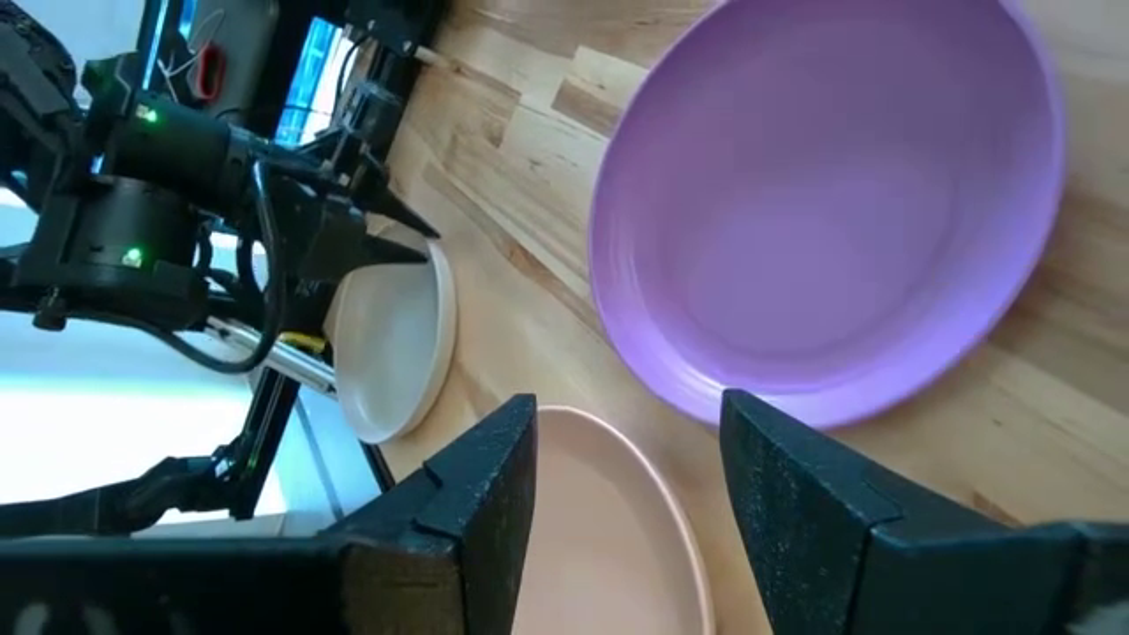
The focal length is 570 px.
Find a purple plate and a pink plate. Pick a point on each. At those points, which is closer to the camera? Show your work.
Purple plate: at (829, 212), depth ≈ 23.9 cm
Pink plate: at (618, 514), depth ≈ 29.5 cm
Comparison: 23.9 < 29.5
Closer to the camera: purple plate
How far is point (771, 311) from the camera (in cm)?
25.2
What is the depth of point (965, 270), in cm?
19.5
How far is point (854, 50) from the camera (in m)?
0.234
